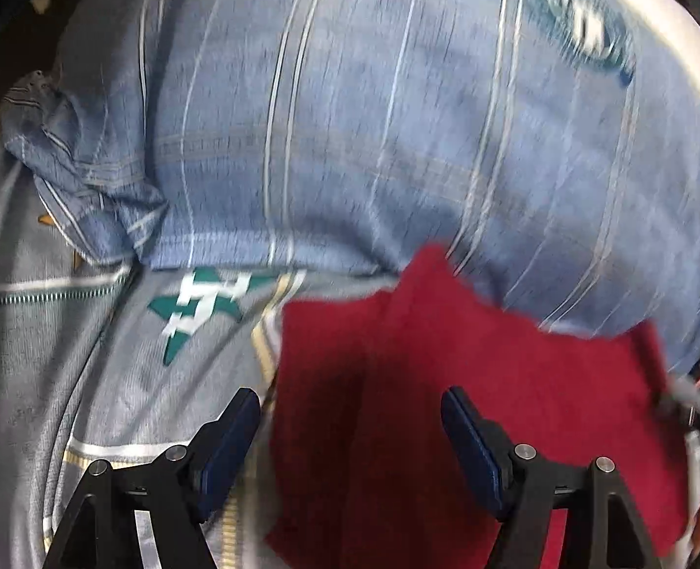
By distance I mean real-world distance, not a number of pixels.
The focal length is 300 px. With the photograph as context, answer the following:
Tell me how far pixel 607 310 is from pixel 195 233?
1.289ft

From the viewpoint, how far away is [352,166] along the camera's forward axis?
0.188 m

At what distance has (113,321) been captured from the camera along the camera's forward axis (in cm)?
16.3

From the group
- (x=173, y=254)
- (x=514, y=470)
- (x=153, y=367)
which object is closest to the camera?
(x=514, y=470)

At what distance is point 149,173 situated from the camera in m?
0.185

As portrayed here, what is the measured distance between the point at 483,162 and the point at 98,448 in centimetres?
29.1

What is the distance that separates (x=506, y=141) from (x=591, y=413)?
0.211 metres

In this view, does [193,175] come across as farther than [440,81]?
Yes

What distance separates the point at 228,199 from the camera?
207 mm

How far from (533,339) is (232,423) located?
0.732ft

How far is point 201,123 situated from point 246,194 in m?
0.064

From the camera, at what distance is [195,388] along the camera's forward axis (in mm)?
138

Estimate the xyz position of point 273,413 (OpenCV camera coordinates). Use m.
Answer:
(-0.037, 0.061, 0.136)

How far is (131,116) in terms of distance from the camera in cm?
15.2

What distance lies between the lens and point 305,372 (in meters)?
0.152

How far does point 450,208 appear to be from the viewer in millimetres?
200

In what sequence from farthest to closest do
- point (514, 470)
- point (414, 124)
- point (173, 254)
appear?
1. point (173, 254)
2. point (414, 124)
3. point (514, 470)

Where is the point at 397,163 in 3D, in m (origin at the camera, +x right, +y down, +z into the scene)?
(0.030, -0.078, 0.187)

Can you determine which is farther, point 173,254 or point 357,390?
point 173,254

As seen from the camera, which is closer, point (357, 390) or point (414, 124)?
point (357, 390)

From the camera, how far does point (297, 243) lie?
22.4 centimetres

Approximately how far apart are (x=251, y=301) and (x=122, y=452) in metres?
0.117

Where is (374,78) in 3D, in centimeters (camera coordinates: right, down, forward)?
(1.6, -13.3, 16.7)
